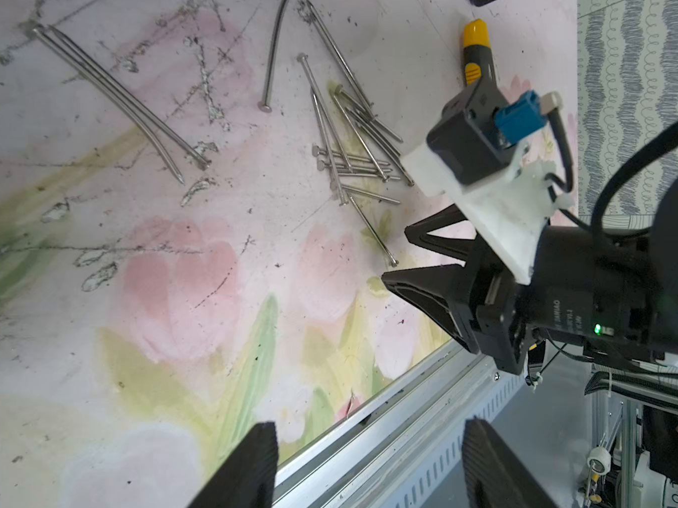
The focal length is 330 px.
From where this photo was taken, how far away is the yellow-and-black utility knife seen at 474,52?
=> 31.1 centimeters
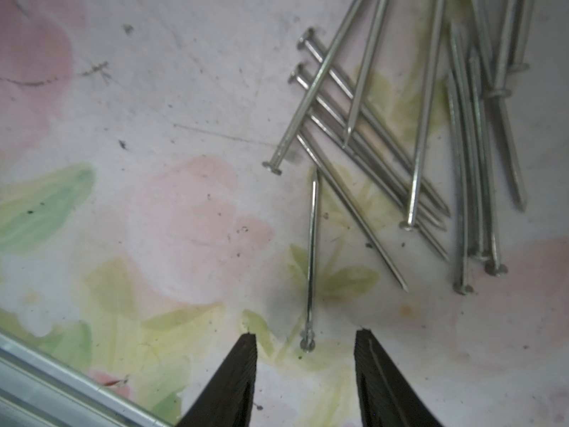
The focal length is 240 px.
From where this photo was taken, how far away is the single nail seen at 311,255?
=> 9.7 centimeters
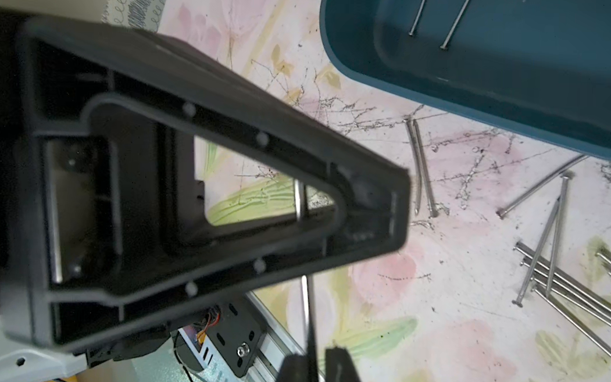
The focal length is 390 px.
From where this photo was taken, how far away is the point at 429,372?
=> 32.1 centimeters
